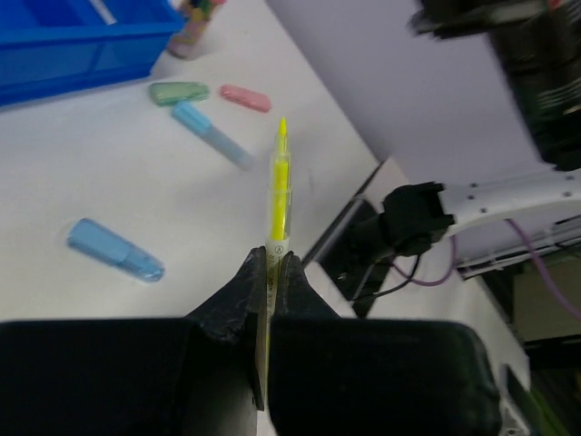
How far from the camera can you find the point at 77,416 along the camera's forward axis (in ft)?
0.09

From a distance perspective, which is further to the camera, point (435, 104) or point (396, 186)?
point (396, 186)

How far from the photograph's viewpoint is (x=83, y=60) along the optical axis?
31.9cm

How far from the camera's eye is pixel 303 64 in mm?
689

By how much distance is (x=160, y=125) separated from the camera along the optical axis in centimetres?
40.5

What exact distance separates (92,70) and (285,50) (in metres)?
0.41

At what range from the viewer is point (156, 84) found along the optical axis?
0.41 m

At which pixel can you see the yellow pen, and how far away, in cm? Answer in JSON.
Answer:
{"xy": [280, 186], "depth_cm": 13.0}

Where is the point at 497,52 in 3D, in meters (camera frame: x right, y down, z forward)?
(0.124, -0.102, 0.212)

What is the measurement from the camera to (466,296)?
772 mm

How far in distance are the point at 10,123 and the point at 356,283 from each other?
17.22 inches

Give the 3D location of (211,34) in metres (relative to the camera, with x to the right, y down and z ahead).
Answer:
(-0.119, -0.280, 0.532)

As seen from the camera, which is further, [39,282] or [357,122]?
[357,122]

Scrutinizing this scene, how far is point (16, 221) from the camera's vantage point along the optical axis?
0.28m

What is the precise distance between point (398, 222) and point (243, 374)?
42.7 cm

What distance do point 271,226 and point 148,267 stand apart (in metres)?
0.23

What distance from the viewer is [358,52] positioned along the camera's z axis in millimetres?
687

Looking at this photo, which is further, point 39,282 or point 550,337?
point 550,337
